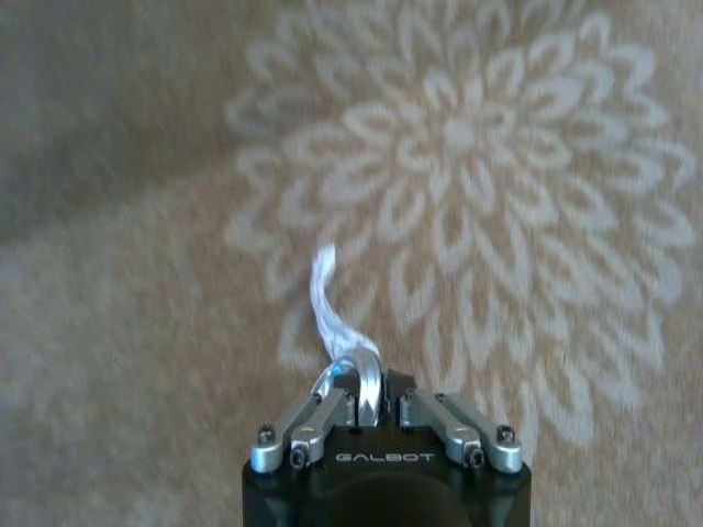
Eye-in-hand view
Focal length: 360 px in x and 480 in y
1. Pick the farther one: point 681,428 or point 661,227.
Point 661,227
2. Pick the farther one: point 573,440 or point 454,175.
Point 454,175
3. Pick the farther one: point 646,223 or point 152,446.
Point 646,223
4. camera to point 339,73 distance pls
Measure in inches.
13.1in
